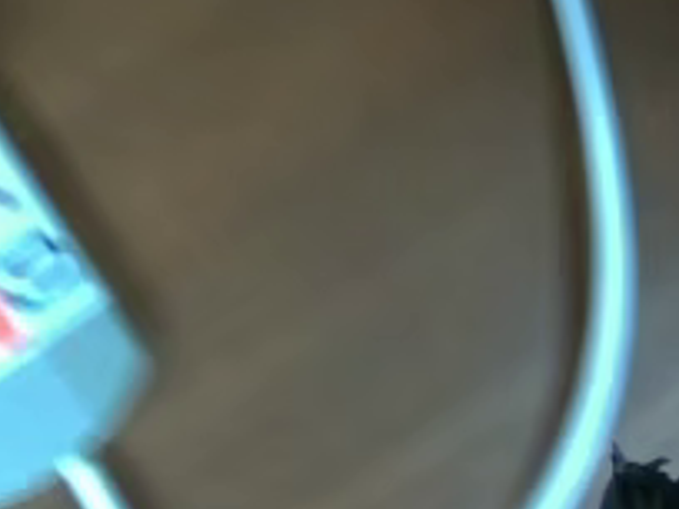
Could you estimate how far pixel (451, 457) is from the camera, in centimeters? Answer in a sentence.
The estimated depth of pixel (451, 457) from the camera is 34.4 cm.
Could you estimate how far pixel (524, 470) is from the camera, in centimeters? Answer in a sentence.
The estimated depth of pixel (524, 470) from the camera is 35.0 cm.
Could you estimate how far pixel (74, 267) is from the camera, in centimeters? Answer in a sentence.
The estimated depth of pixel (74, 267) from the camera is 29.9 cm.
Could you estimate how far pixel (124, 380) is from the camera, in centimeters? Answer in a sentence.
The estimated depth of pixel (124, 380) from the camera is 30.3 cm.
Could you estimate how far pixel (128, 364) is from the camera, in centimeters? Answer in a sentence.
The estimated depth of pixel (128, 364) from the camera is 30.4 cm.
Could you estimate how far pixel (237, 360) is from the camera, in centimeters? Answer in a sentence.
The estimated depth of pixel (237, 360) from the camera is 32.9 cm.
